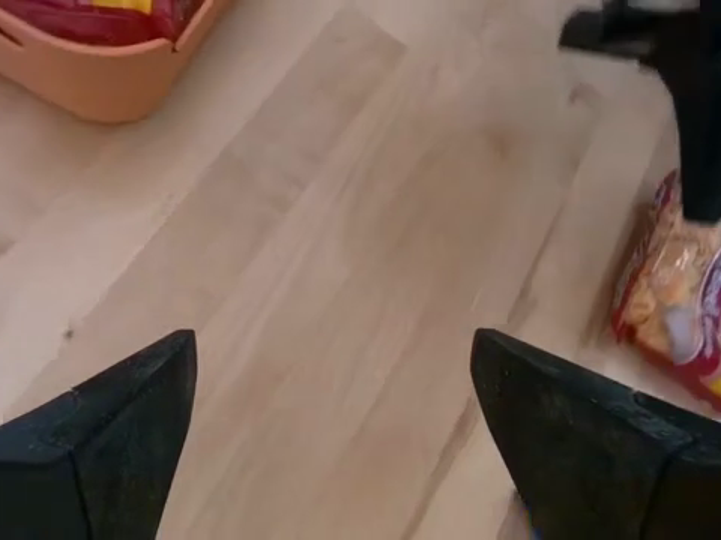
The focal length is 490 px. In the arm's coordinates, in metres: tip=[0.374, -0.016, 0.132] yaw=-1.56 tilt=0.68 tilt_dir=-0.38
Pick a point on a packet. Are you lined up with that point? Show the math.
Packet: pixel (693, 291)
Going straight down, the gripper lands at: (235, 387)
Gap right in the picture ≈ 0.263 m
Gap up in the picture ≈ 0.055 m
Picture right, in the arm's axes = (cos(yaw), sin(yaw)) = (cos(-1.56), sin(-1.56)) = (0.011, -1.000)
Picture up, in the arm's axes = (-sin(yaw), cos(yaw)) = (1.000, 0.011)
Move = gap right · picture right + gap up · picture up = 0.263 · (0.011, -1.000) + 0.055 · (1.000, 0.011) = (0.058, -0.262) m
Target = tip + move = (0.374, -0.016) + (0.058, -0.262) = (0.432, -0.278) m
Distance to move = √(0.058² + (-0.262)²) = 0.268 m
Lined up (within 0.02 m)? 0.268 ≥ 0.02, so no
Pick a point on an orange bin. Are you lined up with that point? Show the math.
Orange bin: pixel (108, 83)
Going straight down, the gripper lands at: (235, 387)
Gap right in the picture ≈ -0.065 m
Gap up in the picture ≈ 0.118 m
Picture right, in the arm's axes = (cos(yaw), sin(yaw)) = (cos(-1.56), sin(-1.56)) = (0.011, -1.000)
Picture up, in the arm's axes = (-sin(yaw), cos(yaw)) = (1.000, 0.011)
Move = gap right · picture right + gap up · picture up = -0.065 · (0.011, -1.000) + 0.118 · (1.000, 0.011) = (0.117, 0.066) m
Target = tip + move = (0.374, -0.016) + (0.117, 0.066) = (0.491, 0.050) m
Distance to move = √(0.117² + 0.066²) = 0.134 m
Lined up (within 0.02 m)? 0.134 ≥ 0.02, so no
